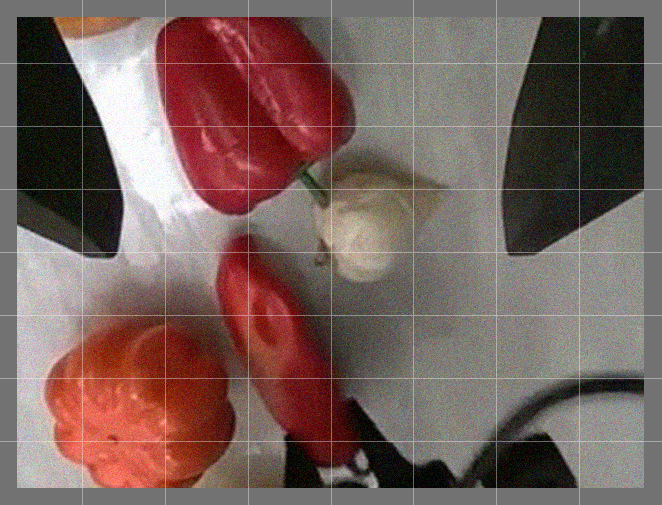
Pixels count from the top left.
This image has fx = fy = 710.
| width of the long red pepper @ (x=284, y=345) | 3.4 cm. |
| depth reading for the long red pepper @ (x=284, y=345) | 31.8 cm. |
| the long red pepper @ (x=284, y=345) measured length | 11.2 cm. |
